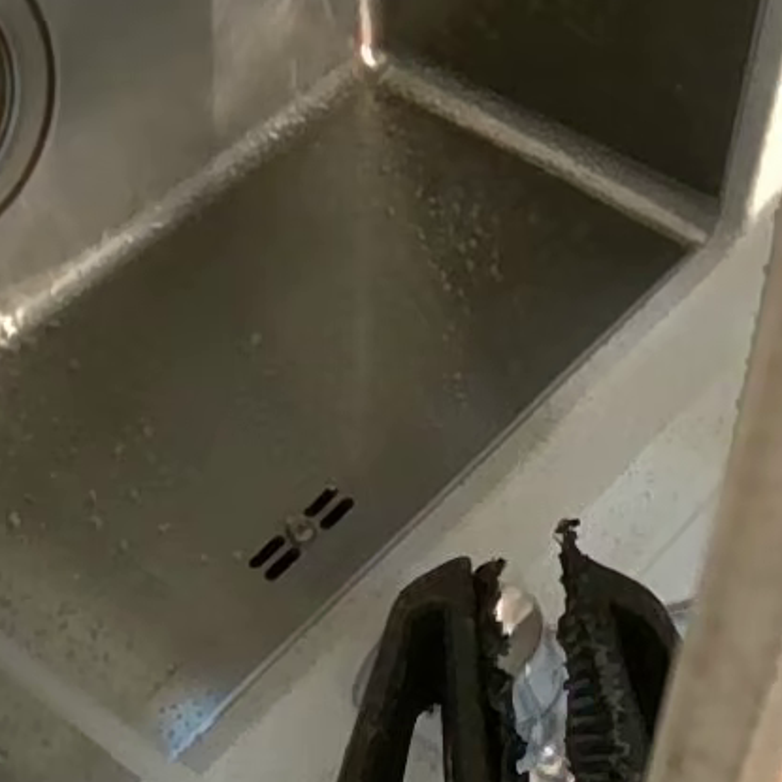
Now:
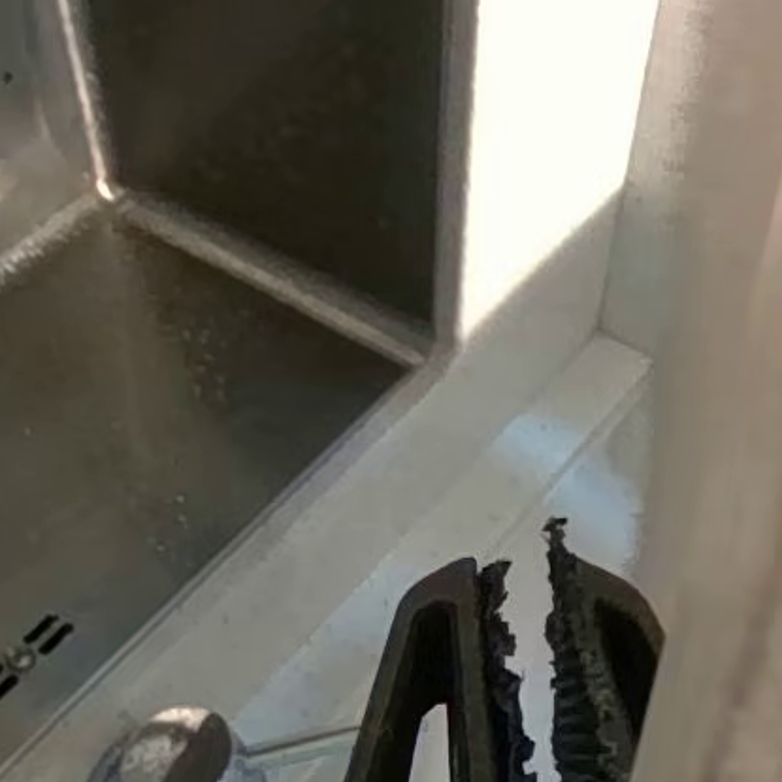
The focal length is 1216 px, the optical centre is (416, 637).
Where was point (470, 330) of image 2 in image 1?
[760, 206]
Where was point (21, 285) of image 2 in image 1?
[284, 152]
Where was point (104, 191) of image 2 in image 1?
[367, 57]
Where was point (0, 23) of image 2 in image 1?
out of view
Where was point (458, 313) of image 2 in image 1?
[751, 187]
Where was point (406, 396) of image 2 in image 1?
[687, 277]
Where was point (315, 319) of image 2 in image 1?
[588, 193]
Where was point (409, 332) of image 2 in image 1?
[693, 208]
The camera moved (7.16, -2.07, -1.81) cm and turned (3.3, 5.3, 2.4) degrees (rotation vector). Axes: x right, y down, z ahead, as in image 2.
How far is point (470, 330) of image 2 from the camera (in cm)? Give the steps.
In image 1: (760, 206)
Lens distortion: small
Corrected for the turn = (760, 206) rotated by (-3.3, -5.3, -2.4) degrees = (620, 280)
Shift in x = 620 - 470 = 150 px
Pixels from centre = 620 - 416 = 204 px
Depth = (focal length * move right - pixels from centre * move ahead) / shift = (1216 * 7.16 - 204 * (-1.81)) / 150 = (8706.56 - (-369.24)) / 150 = 9075.8 / 150 = 60.5 cm
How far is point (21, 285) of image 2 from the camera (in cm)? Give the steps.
In image 1: (284, 152)
Lens distortion: small
Corrected for the turn = (284, 152) rotated by (-3.3, -5.3, -2.4) degrees = (154, 233)
Shift in x = 154 - 21 = 133 px
Pixels from centre = 154 - 416 = -262 px
Depth = (focal length * move right - pixels from centre * move ahead) / shift = (1216 * 7.16 - (-262) * (-1.81)) / 133 = (8706.56 - 474.22) / 133 = 8232.34 / 133 = 61.9 cm
